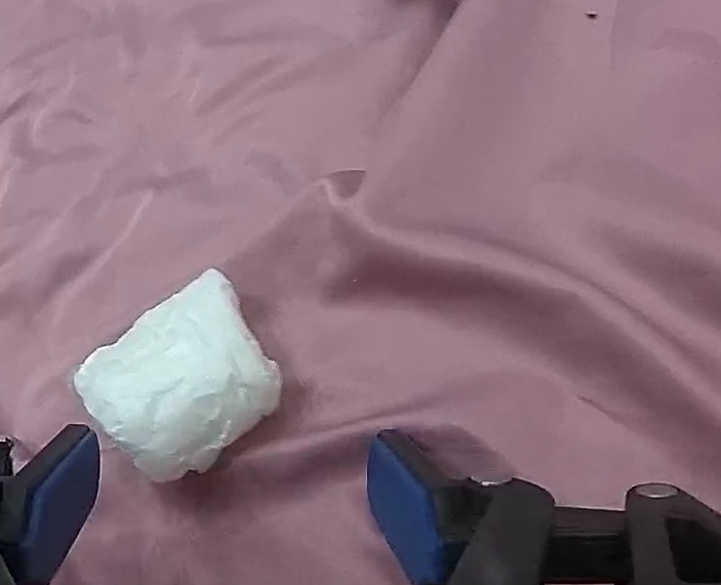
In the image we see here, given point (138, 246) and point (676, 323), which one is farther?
point (138, 246)

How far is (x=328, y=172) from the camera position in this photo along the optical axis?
21.0cm

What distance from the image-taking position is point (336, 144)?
8.44 inches

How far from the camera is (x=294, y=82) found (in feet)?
0.77

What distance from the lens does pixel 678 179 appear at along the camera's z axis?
6.37 inches

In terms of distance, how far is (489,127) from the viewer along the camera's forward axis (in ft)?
0.61

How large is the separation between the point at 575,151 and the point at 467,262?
4.0cm

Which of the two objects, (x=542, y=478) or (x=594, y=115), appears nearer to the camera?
(x=542, y=478)

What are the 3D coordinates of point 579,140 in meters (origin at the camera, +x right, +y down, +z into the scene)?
(0.054, -0.036, 0.178)

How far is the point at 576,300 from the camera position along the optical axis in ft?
0.51

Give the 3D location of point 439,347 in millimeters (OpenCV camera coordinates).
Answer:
(17, 12, 167)

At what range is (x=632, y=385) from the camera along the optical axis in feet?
0.47

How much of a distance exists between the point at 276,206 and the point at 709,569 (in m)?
0.15

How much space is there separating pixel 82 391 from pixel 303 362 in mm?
52

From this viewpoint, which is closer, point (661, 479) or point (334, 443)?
point (661, 479)

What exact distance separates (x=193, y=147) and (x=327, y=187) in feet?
0.22

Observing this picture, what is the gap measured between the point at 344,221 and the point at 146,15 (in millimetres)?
172

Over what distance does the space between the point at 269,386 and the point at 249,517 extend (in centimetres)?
3.0

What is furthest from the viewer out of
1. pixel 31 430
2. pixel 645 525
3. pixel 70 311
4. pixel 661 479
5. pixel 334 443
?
pixel 70 311

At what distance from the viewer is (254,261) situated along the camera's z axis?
202 millimetres

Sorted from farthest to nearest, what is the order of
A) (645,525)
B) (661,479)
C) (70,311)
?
(70,311)
(661,479)
(645,525)

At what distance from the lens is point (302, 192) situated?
8.05 inches

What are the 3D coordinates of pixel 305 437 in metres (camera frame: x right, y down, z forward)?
(-0.012, 0.032, 0.168)
